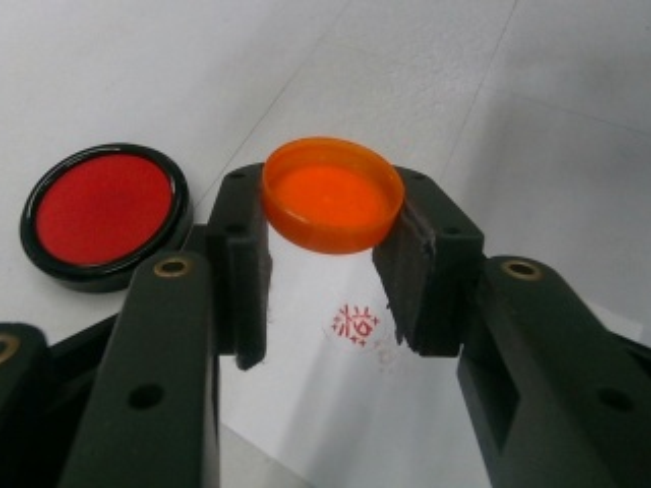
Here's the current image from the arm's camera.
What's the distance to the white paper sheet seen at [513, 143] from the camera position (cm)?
Around 21.6 centimeters.
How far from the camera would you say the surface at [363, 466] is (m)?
Around 0.141 meters.
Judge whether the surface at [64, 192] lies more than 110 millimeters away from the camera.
Yep.
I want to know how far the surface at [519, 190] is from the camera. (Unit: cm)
Around 20.2 centimeters.
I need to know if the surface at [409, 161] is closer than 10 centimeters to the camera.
Nope.
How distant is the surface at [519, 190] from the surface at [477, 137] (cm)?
Around 3.4 centimeters.
